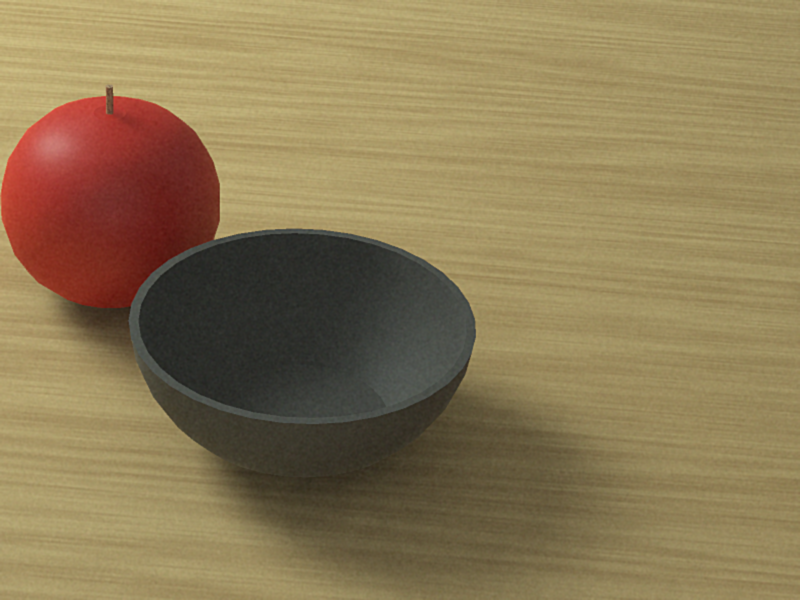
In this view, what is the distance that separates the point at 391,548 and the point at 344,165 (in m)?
0.231

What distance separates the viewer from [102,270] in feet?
2.371

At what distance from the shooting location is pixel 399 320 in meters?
0.723

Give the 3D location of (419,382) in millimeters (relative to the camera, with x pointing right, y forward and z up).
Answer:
(6, 708, -27)

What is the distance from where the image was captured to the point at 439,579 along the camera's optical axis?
64.9cm

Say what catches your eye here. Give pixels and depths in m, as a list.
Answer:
- bowl [301, 348]: 0.731 m

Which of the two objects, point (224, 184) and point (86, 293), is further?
point (224, 184)

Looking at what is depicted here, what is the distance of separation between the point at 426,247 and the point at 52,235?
150mm

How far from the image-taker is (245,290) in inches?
28.67

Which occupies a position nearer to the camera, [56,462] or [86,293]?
[56,462]

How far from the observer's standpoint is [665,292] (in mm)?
788

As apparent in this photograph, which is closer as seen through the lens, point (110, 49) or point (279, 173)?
point (279, 173)

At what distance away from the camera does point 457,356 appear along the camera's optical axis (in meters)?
0.691

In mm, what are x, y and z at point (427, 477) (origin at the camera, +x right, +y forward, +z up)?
(9, 689, -56)

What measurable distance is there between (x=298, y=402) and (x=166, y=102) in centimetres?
21.6

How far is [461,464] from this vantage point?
2.284ft

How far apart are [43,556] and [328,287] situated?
0.143 meters

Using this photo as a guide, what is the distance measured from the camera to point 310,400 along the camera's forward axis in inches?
28.08
